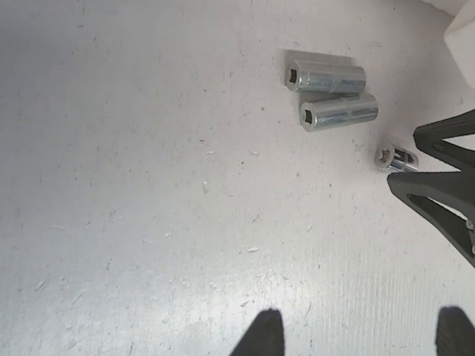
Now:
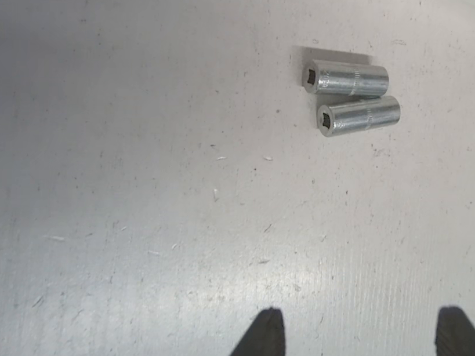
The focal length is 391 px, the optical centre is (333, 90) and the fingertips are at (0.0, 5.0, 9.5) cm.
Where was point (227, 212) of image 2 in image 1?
[216, 203]
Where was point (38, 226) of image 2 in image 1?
[40, 215]
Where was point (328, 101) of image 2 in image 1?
[310, 99]
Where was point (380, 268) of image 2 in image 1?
[365, 258]
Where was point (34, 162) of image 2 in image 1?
[36, 156]
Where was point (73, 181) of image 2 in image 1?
[72, 173]
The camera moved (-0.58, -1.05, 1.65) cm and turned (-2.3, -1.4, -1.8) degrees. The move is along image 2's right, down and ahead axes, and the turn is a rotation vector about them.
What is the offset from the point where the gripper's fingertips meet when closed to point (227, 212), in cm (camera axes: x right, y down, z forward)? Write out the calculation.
In image 1: (216, 203)
Lens distortion: small
Corrected for the turn = (216, 203) rotated by (2.3, 1.4, 1.8) degrees = (224, 182)
Disparity in y = 182 - 212 = -30 px
Pixels from centre = 182 - 90 = 92 px
Depth = (focal length × move down - pixels from centre × move ahead) / disparity = (391 × (-1.05) - 92 × 1.65) / (-30) = (-410.55 - 151.8) / (-30) = -562.35 / (-30) = 18.7 cm
Right of the camera ≈ -5.1 cm
Down from the camera ≈ 5.5 cm
From the fingertips = (right, down, depth) - fingertips = (-5.1, 5.5, 18.7) - (0.0, 5.0, 9.5) = (-5.1, 0.5, 9.2) cm
If I closed now, would that point be between the fingertips? no
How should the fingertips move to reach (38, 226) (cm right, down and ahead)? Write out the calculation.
In image 1: (40, 215)
Lens distortion: small
Corrected for the turn = (40, 215) rotated by (2.3, 1.4, 1.8) degrees = (54, 187)
Disparity in y = 187 - 226 = -39 px
Pixels from centre = 187 - 90 = 97 px
Depth = (focal length × move down - pixels from centre × move ahead) / disparity = (391 × (-1.05) - 97 × 1.65) / (-39) = (-410.55 - 160.05) / (-39) = -570.6 / (-39) = 14.6 cm
Right of the camera ≈ -11.1 cm
Down from the camera ≈ 4.8 cm
From the fingertips = (right, down, depth) - fingertips = (-11.1, 4.8, 14.6) - (0.0, 5.0, 9.5) = (-11.1, -0.2, 5.1) cm
If I closed now, would that point be between the fingertips? no
